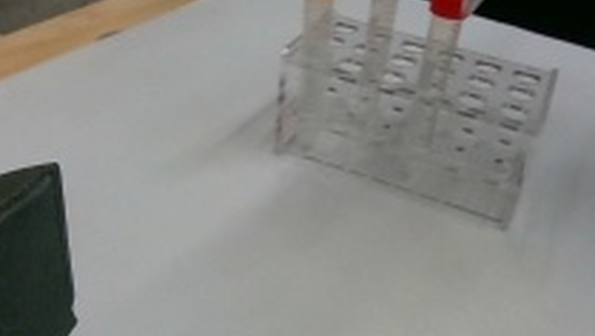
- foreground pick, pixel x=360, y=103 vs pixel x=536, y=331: pixel x=536, y=331
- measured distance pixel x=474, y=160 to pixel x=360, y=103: 75 mm
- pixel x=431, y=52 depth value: 337 mm
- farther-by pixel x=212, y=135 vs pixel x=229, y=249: 86 mm
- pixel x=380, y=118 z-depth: 370 mm
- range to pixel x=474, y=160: 354 mm
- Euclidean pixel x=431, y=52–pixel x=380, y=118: 53 mm
